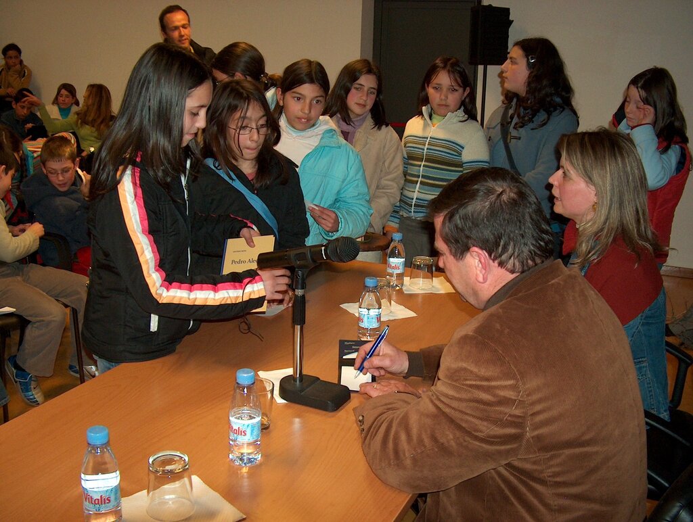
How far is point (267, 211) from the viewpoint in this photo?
2.52 m

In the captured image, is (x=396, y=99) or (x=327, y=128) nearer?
(x=327, y=128)

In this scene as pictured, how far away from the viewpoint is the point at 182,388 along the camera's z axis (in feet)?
5.84

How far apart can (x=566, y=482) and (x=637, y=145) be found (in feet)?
8.50

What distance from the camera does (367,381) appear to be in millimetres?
1869

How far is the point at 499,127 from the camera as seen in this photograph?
3.78 metres

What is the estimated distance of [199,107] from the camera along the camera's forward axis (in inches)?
71.6

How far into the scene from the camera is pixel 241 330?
2.21m

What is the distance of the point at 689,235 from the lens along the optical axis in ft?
21.1

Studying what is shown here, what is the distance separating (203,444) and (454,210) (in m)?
0.79

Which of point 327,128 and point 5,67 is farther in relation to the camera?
point 5,67

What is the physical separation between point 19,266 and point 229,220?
6.39 feet

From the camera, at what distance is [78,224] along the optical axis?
412 cm

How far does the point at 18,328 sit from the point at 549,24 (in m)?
5.56

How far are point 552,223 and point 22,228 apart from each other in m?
3.04

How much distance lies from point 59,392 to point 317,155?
1.99m

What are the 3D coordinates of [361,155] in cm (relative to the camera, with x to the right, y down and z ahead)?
(8, -61, 378)

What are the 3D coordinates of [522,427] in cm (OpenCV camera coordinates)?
(32, 31, 119)

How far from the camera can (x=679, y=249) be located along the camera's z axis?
256 inches

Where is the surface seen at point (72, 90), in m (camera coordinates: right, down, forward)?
(-3.39, -2.12, 8.05)

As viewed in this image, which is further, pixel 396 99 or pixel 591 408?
pixel 396 99

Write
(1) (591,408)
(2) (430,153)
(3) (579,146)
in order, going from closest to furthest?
(1) (591,408)
(3) (579,146)
(2) (430,153)

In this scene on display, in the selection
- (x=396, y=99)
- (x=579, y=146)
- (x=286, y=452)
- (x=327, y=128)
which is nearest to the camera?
(x=286, y=452)
